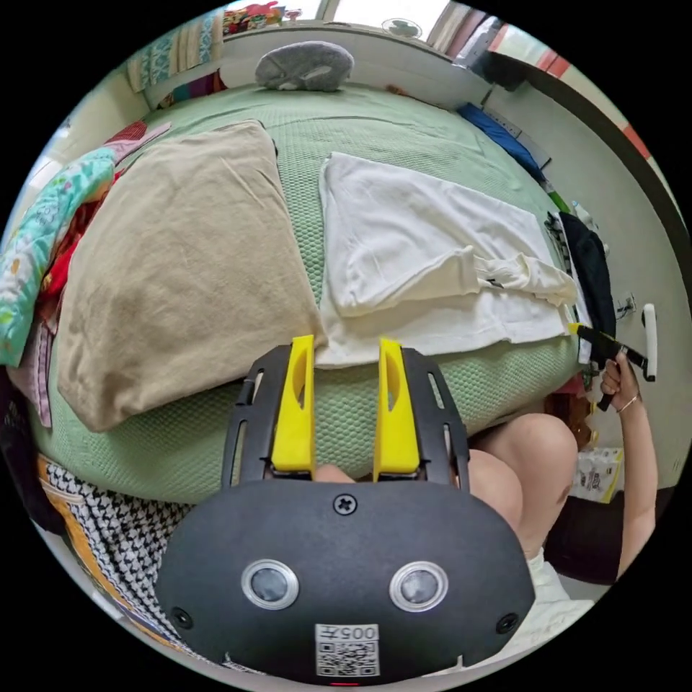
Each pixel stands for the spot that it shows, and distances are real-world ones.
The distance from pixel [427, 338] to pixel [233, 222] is 23 cm.
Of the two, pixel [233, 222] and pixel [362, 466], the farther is pixel [362, 466].
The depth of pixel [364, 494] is 5 cm.
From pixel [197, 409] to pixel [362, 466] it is 18 cm.
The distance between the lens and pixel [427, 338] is 22 cm.
